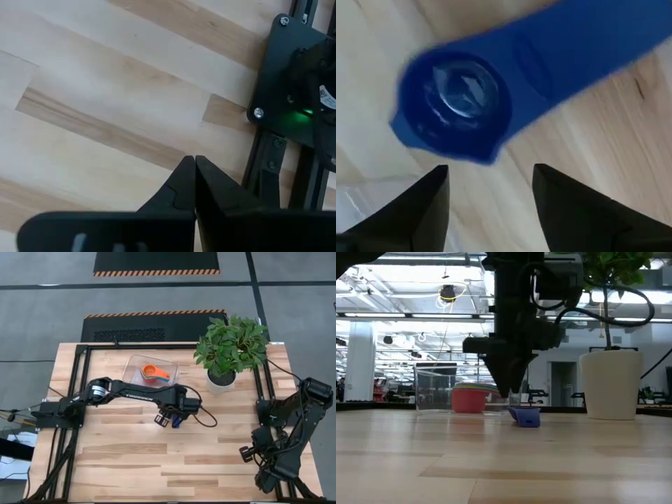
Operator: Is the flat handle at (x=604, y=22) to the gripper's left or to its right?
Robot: right
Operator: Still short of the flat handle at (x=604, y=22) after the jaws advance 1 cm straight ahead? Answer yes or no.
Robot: yes
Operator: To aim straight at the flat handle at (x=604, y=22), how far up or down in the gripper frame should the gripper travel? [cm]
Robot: 5.6 cm up in the wrist view.
